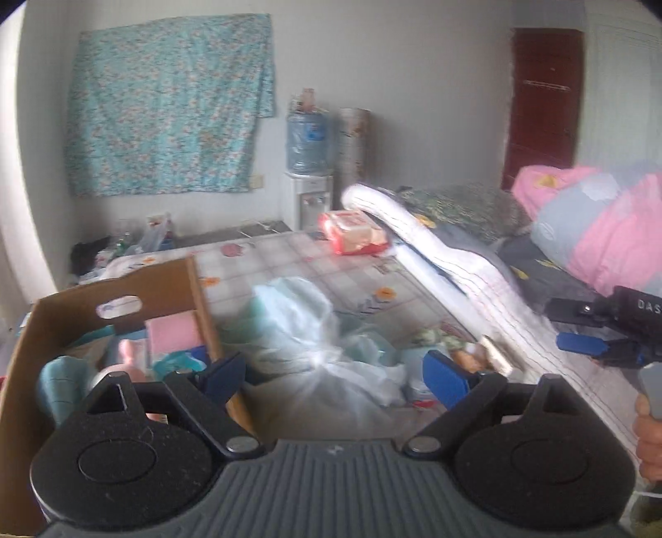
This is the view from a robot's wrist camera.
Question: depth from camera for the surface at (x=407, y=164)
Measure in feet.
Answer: About 7.1 ft

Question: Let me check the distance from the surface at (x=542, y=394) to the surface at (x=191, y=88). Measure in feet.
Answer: About 6.4 ft

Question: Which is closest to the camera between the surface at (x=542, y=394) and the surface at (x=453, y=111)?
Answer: The surface at (x=542, y=394)

